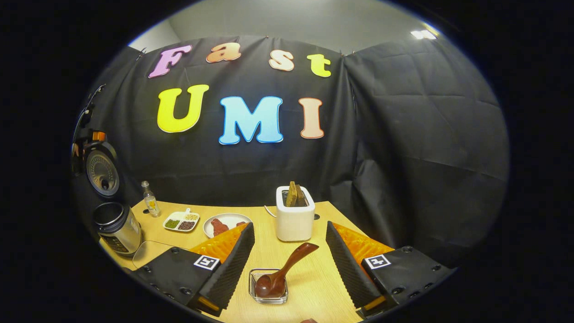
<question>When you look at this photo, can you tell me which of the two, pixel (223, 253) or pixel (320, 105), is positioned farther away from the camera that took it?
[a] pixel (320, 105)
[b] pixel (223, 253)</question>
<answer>a</answer>
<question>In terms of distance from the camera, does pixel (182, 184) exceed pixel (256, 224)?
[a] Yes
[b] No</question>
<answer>a</answer>
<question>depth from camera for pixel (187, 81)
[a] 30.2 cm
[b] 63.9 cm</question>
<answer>b</answer>
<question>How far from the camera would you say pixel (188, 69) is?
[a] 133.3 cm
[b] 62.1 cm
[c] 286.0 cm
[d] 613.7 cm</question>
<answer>b</answer>
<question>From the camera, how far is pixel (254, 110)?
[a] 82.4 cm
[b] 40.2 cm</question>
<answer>a</answer>
